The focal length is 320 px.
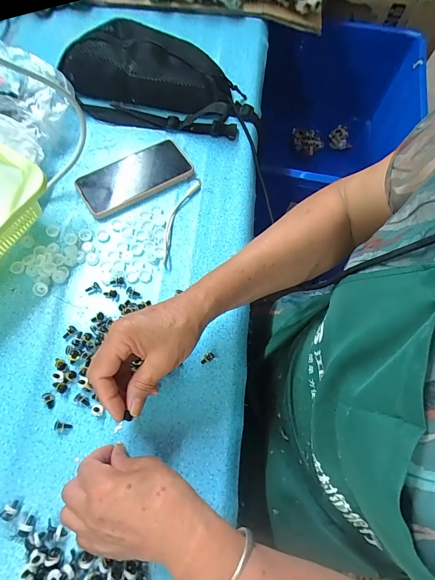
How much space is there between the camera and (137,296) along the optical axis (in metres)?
0.414

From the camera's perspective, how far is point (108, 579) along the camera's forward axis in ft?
0.984

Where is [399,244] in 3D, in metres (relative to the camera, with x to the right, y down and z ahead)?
(0.130, -0.033, 0.231)

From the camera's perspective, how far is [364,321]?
0.237 meters

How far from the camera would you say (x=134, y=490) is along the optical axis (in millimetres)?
263

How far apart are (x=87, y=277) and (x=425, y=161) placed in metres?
0.380

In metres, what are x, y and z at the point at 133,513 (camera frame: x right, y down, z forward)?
(-0.067, 0.177, 0.256)

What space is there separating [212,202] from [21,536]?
0.436 meters

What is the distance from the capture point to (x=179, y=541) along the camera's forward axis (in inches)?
9.95

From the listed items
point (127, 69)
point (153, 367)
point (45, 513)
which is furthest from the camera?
point (127, 69)

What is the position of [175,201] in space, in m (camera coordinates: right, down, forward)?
(-0.062, -0.129, 0.470)

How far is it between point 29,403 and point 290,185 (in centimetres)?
69.5

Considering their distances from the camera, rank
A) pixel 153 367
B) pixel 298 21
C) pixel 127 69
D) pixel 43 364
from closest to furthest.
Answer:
pixel 153 367, pixel 43 364, pixel 127 69, pixel 298 21

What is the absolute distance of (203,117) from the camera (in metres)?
0.507

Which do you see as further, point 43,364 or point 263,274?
point 43,364

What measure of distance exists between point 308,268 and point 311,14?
506 mm

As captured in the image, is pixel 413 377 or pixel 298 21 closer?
pixel 413 377

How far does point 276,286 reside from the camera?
0.364m

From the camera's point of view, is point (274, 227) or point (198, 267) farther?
point (198, 267)

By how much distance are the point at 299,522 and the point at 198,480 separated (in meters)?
0.157

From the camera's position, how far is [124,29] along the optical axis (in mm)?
474

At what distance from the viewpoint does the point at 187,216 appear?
0.462 m

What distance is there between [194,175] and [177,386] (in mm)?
301
